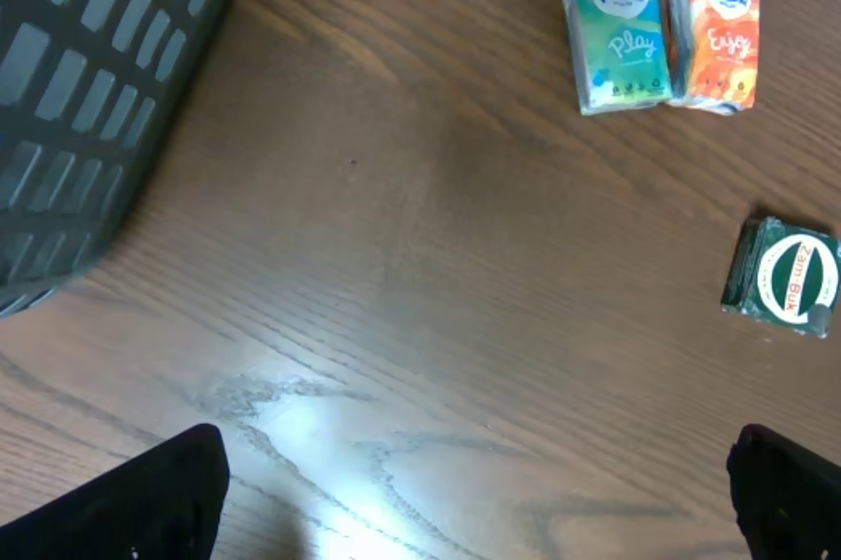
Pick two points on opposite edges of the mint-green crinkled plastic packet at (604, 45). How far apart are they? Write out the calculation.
Real size: about 5.4 cm
Edges: (572, 50), (664, 37)
Apparent size = sqrt((664 - 572)^2 + (50 - 37)^2) = 93 px
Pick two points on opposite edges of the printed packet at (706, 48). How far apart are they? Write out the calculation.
Real size: about 5.1 cm
Edges: (676, 48), (758, 48)
Apparent size = 758 - 676 = 82 px
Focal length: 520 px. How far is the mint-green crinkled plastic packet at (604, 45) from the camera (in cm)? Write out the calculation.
Distance = focal length * real size / apparent size = 520 * 5.4 / 93 = 30.2 cm
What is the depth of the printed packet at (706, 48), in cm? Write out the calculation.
Distance = focal length * real size / apparent size = 520 * 5.1 / 82 = 32.3 cm
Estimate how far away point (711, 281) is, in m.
0.343
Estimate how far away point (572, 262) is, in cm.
33.2
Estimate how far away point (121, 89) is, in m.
0.222
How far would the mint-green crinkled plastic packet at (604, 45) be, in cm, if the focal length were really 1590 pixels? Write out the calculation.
Distance = focal length * real size / apparent size = 1590 * 5.4 / 93 = 92.3 cm
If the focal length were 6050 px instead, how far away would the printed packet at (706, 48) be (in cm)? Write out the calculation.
Distance = focal length * real size / apparent size = 6050 * 5.1 / 82 = 376.3 cm
